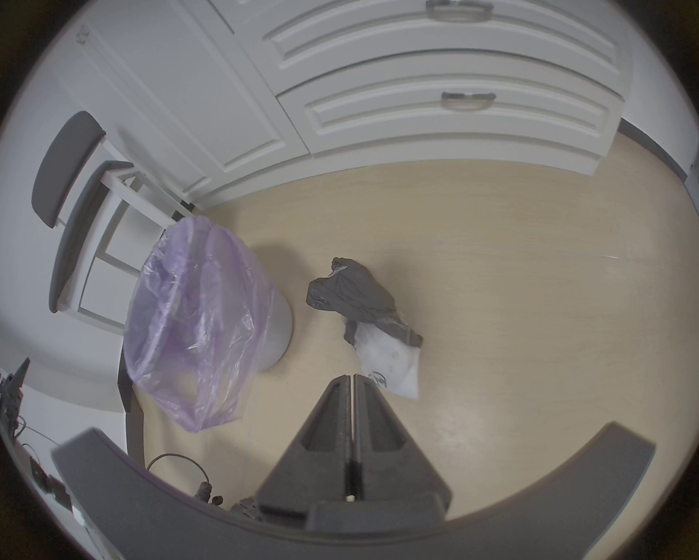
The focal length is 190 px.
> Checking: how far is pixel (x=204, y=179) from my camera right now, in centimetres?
59.1 cm
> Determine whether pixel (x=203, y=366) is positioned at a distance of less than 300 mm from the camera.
Yep
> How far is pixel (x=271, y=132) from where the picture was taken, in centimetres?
40.4 cm
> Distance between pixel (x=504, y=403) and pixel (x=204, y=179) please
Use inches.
42.2 in
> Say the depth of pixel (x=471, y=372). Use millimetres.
228 mm
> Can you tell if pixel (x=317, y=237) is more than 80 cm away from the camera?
Nope
